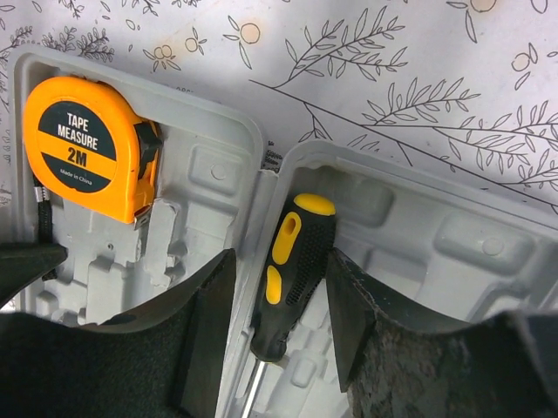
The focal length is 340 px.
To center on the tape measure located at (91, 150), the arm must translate left.
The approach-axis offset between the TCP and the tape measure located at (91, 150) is 33 mm.
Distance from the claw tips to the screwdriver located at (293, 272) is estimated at 11 mm.
